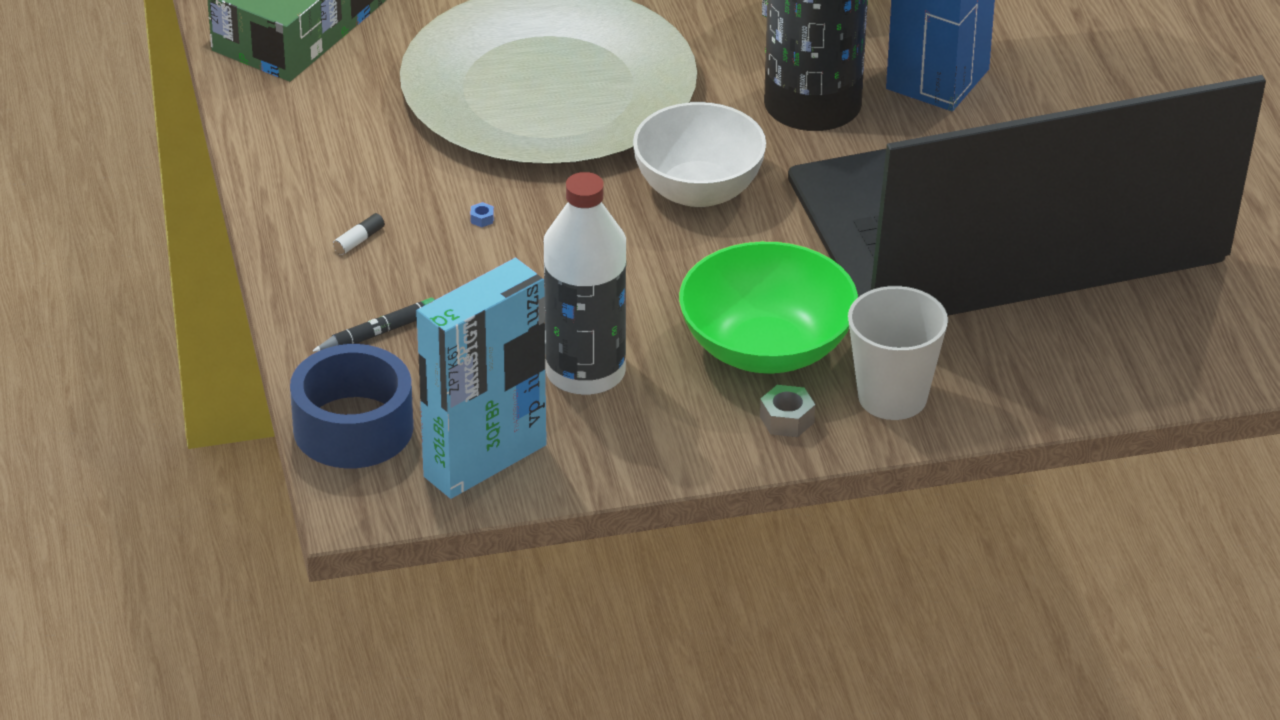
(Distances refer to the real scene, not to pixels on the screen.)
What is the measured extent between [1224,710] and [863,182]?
91.5cm

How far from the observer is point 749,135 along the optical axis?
3.322 meters

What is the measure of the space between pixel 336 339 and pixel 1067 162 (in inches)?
24.30

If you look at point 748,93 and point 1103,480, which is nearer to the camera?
point 748,93

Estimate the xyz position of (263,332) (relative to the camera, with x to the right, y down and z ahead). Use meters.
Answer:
(-0.313, -0.023, 3.174)

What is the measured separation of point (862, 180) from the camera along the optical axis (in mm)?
3314

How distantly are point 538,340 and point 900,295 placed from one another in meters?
0.310

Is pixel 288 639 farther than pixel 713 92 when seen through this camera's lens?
Yes

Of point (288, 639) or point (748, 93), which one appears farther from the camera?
point (288, 639)

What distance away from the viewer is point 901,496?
4.189 m

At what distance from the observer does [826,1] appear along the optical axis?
3.296 metres

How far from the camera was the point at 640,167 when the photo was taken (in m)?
3.281

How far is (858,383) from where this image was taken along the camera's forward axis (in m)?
3.093

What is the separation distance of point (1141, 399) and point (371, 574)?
1.216 meters

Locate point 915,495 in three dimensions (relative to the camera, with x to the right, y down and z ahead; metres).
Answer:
(0.303, 0.149, 4.191)

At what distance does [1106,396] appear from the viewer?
10.231 ft

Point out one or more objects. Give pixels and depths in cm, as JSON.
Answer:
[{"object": "cup", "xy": [895, 349], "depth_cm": 303.1}, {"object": "nut", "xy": [787, 402], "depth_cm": 309.7}]

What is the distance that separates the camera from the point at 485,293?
9.648 feet
